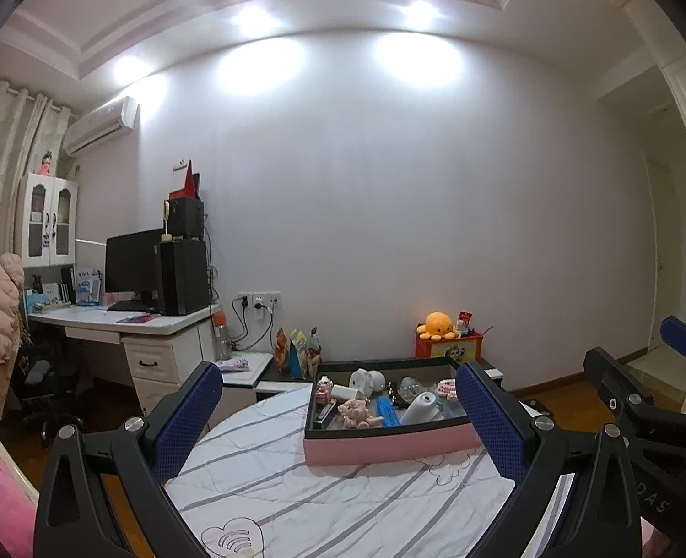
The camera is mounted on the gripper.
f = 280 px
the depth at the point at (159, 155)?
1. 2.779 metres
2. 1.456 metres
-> 2
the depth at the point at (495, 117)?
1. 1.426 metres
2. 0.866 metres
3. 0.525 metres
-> 1
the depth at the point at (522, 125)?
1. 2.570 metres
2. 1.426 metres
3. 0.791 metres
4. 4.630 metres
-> 2
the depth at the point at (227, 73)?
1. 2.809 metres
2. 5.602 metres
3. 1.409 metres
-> 3
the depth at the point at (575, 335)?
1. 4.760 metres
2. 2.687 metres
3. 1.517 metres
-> 3
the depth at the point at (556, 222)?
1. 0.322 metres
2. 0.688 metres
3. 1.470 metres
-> 3
